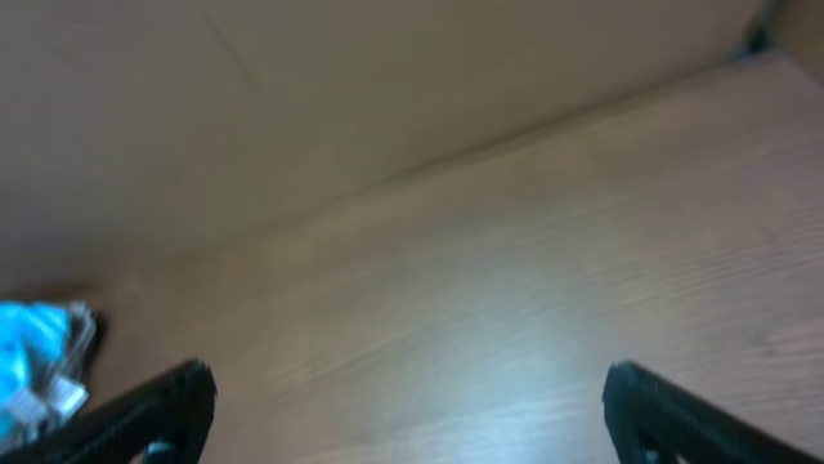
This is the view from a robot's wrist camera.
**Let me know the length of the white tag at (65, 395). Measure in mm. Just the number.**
57

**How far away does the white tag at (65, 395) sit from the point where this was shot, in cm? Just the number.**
62.9

